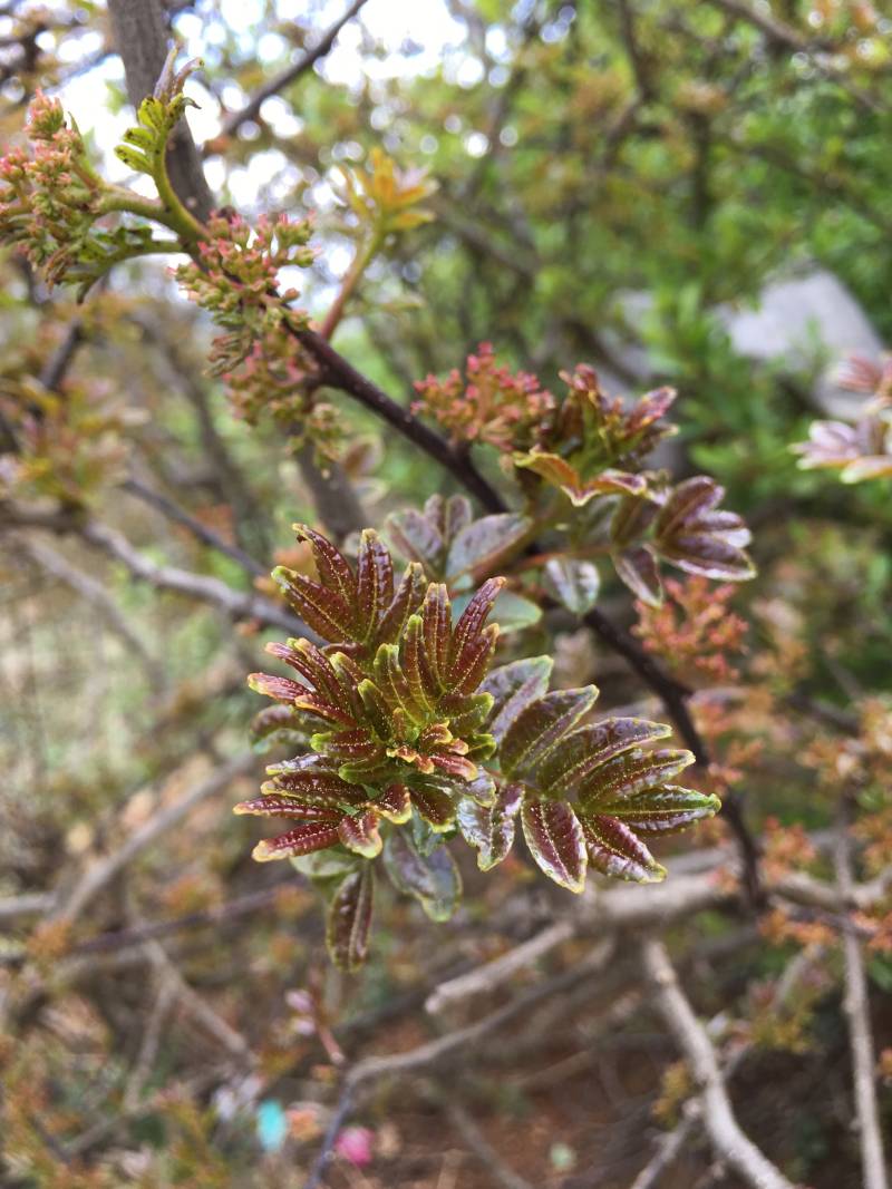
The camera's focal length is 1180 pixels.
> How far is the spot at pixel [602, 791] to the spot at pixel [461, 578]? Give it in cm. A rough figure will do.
Roughly 5 centimetres in a straight line.
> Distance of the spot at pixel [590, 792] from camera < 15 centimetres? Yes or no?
No
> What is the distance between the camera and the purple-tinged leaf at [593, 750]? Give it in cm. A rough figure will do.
The depth is 21 centimetres.
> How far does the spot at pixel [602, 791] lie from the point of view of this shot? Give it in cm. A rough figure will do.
It's about 21 centimetres away.
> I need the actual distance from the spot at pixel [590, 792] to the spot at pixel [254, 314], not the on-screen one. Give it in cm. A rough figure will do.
roughly 11 centimetres
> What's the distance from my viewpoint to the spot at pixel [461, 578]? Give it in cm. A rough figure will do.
About 24 centimetres from the camera.
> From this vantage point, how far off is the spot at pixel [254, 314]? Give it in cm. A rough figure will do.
22 centimetres from the camera.
